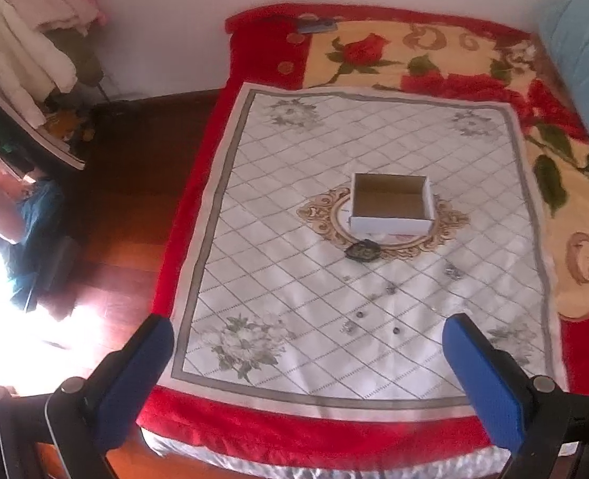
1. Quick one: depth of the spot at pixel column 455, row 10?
96.7 centimetres
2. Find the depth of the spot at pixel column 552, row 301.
56.7 centimetres
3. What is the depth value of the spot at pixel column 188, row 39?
128.1 centimetres
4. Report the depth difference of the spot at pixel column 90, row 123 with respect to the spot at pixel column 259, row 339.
104.9 centimetres
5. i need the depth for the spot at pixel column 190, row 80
153.5 centimetres
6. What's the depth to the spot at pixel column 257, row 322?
64.8 centimetres
